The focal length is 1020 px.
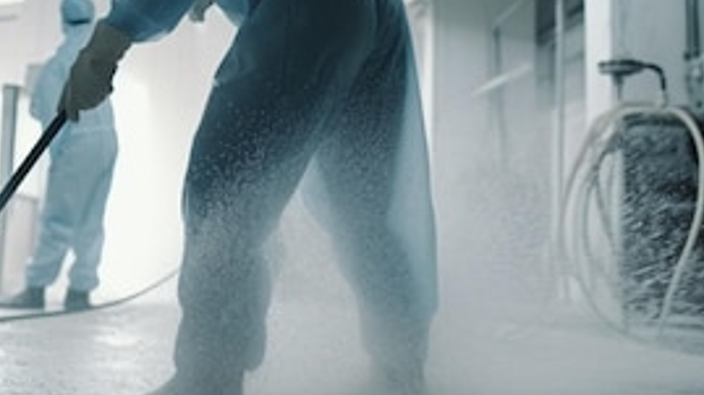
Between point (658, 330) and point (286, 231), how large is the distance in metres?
1.32

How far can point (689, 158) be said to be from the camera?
357cm

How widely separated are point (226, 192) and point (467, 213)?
15.7 feet

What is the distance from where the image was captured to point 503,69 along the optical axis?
756 centimetres

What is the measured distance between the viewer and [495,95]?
753 centimetres

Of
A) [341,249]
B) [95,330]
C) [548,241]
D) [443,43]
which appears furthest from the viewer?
[443,43]

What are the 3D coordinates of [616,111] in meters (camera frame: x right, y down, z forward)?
(0.88, -0.30, 3.55)

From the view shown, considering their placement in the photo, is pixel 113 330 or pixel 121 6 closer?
pixel 121 6

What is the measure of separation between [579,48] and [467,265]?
2.40m

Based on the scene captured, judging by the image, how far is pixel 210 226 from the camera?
4.88ft

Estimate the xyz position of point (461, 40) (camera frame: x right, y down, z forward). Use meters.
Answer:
(0.80, -1.17, 7.61)

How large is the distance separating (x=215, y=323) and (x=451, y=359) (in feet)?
3.41

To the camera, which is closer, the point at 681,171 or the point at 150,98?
the point at 681,171

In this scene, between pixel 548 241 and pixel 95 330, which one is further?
pixel 548 241

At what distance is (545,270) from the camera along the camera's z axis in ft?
18.2

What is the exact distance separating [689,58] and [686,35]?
0.62ft

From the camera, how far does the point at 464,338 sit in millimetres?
3078

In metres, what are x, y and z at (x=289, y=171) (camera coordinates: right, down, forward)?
(-0.09, -0.04, 1.52)

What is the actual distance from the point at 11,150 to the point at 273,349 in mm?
3074

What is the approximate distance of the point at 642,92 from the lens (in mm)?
4623

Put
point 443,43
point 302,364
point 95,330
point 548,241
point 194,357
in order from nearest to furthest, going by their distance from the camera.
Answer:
1. point 194,357
2. point 302,364
3. point 95,330
4. point 548,241
5. point 443,43

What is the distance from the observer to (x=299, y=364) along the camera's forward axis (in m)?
2.15

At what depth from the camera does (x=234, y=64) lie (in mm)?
1514
